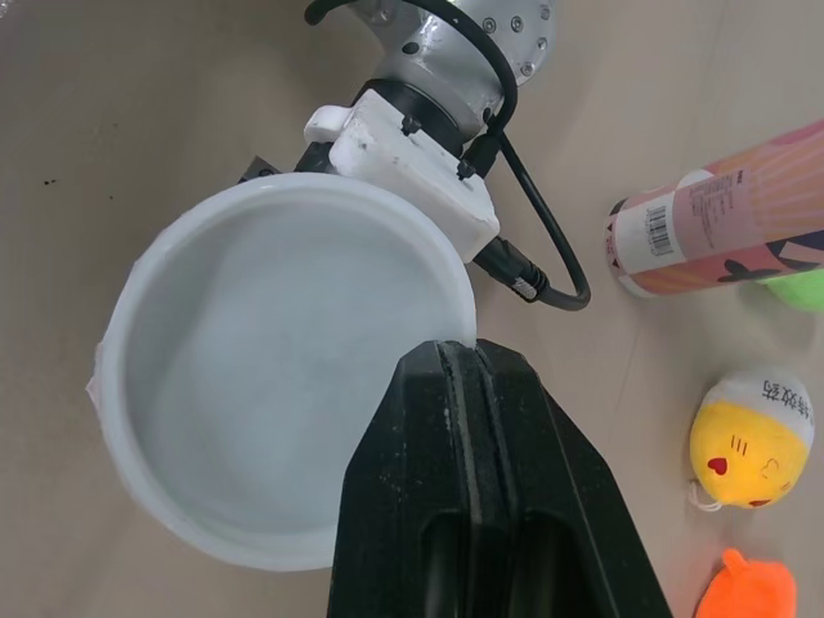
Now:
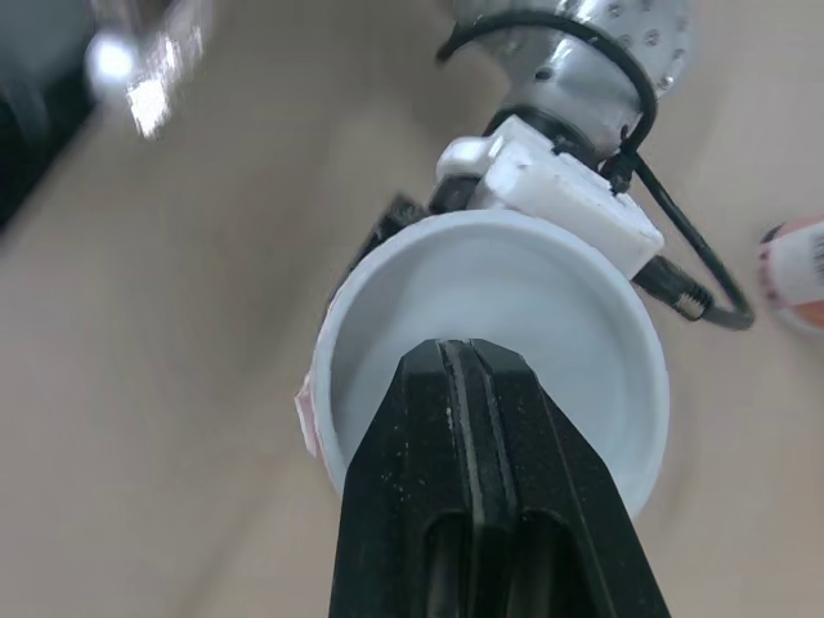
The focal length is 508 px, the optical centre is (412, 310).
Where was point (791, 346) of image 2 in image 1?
[629, 308]
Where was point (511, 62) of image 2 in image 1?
[384, 31]
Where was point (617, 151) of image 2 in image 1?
[483, 131]
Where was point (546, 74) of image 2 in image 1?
[412, 49]
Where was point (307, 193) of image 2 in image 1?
[167, 153]
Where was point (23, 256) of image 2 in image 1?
out of view
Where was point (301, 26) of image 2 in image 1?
out of view
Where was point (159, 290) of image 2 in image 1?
out of view
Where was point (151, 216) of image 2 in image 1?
out of view
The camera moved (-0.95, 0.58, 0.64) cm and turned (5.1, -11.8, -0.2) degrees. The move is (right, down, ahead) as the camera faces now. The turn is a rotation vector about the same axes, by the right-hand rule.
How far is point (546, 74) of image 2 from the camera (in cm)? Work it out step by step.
Match in image 1: (412, 49)
Lens distortion: small
With the camera's turn undone = (412, 49) rotated by (-5.1, 11.8, 0.2) degrees = (517, 99)
Parallax in x = 517 - 546 = -29 px
Pixels from centre = 517 - 412 = 105 px
Depth = (focal length · move right - pixels from centre · move ahead) / parallax = (508 · (-0.95) - 105 · 0.64) / (-29) = (-482.6 - 67.2) / (-29) = -549.8 / (-29) = 19.0 cm
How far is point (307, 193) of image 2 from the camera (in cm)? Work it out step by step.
Match in image 1: (167, 153)
Lens distortion: small
With the camera's turn undone = (167, 153) rotated by (-5.1, 11.8, 0.2) degrees = (290, 210)
Parallax in x = 290 - 307 = -17 px
Pixels from centre = 290 - 412 = -122 px
Depth = (focal length · move right - pixels from centre · move ahead) / parallax = (508 · (-0.95) - (-122) · 0.64) / (-17) = (-482.6 - (-78.08)) / (-17) = -404.52 / (-17) = 23.8 cm
